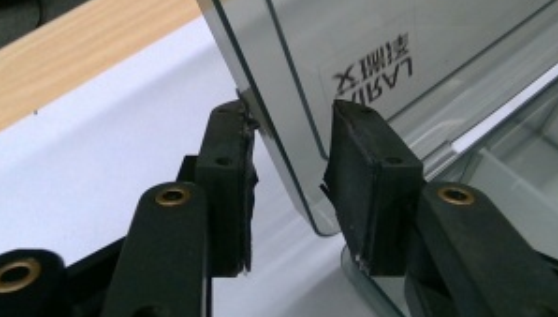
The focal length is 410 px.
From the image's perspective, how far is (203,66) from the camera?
0.21 m

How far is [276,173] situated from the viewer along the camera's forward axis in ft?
0.56

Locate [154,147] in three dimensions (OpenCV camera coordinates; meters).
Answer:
(-0.058, -0.005, 0.186)

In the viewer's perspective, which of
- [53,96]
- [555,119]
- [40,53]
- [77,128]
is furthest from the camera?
[40,53]

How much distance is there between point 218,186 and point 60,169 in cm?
14.1

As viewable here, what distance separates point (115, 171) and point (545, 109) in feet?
0.58

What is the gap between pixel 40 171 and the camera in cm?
18.8

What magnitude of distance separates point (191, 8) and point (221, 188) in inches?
8.56

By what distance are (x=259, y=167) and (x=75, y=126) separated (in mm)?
99

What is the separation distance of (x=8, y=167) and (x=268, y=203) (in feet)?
0.43

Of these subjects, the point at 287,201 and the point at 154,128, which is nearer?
the point at 287,201

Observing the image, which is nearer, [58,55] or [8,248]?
[8,248]

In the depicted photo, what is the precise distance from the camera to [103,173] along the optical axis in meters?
0.18

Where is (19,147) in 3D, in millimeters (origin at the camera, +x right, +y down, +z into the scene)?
(-129, -6, 197)

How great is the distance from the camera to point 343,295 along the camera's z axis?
0.14 m

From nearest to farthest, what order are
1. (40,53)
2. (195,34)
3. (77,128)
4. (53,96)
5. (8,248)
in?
(8,248) → (77,128) → (195,34) → (53,96) → (40,53)

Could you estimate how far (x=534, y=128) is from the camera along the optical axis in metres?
0.16

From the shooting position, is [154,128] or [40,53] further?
[40,53]

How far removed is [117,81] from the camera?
0.21 m

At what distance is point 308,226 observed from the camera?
158mm

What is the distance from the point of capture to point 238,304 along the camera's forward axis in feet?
0.48

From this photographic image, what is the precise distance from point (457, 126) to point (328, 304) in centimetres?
7.5

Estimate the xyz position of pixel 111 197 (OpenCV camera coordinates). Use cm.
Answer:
(-7.3, 1.7, 17.6)
